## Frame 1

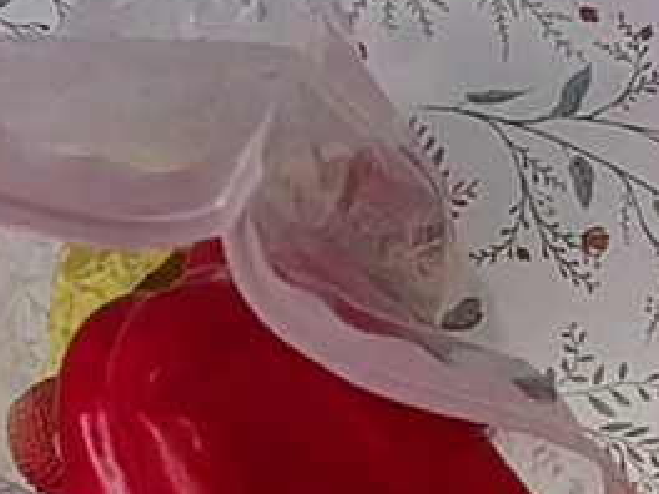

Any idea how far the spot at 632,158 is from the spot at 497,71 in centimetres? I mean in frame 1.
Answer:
7.3
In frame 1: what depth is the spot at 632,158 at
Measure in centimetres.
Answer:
34.2
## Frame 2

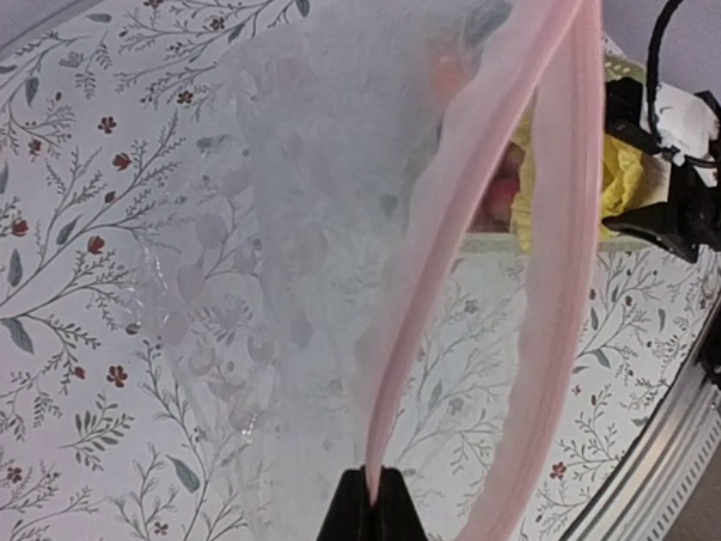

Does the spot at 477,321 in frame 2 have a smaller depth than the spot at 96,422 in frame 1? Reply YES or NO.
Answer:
NO
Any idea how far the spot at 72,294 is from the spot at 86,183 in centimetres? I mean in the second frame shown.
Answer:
9.3
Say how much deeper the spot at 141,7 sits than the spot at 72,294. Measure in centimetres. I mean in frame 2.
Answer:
6.0
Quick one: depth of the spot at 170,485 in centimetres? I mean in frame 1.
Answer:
10.2
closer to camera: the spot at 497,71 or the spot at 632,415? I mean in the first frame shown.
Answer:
spot at 632,415
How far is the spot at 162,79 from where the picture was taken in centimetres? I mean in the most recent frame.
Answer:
38.6
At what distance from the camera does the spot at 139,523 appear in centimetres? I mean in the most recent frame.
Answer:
31.2
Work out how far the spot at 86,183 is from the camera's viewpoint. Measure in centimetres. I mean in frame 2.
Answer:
35.3
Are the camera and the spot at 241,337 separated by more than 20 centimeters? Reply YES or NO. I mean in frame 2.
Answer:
YES
